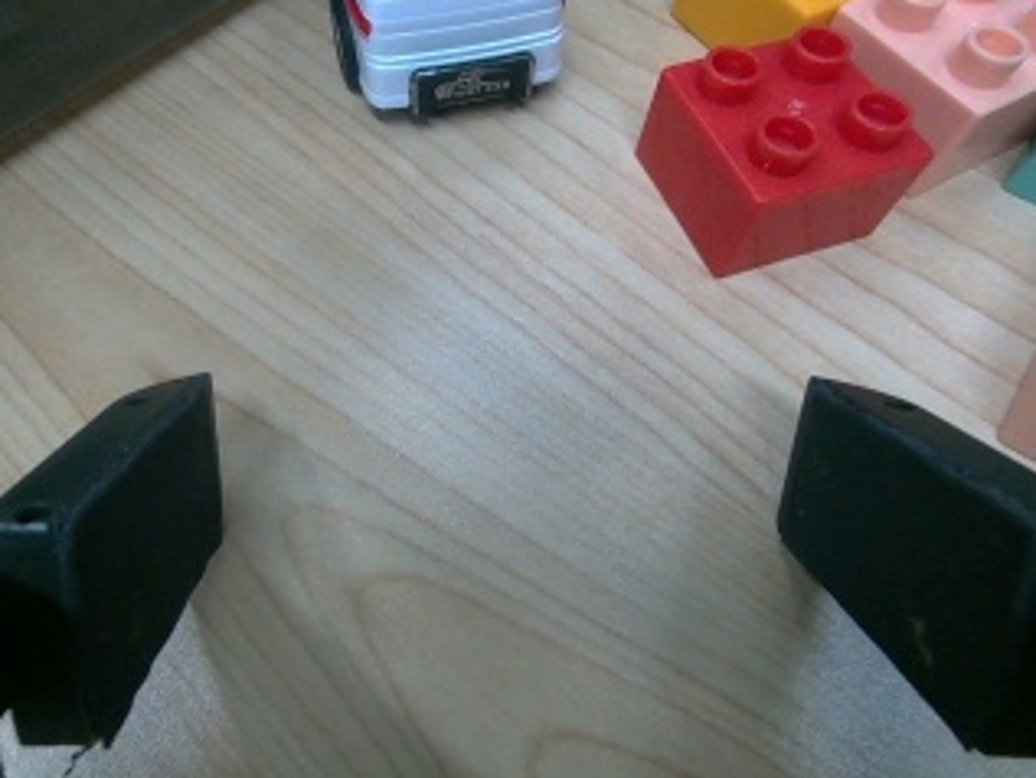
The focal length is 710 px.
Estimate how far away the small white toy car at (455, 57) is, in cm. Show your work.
Actual span ≈ 4.2 cm
Edges: (338, 57), (560, 57)
Span in the image = 560 − 338 = 222 px
Depth = focal length × actual span / span in the image = 710 × 4.2 / 222 = 13.4 cm
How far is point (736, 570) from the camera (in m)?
0.098
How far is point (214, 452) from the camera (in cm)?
8.7
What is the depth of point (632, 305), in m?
0.118
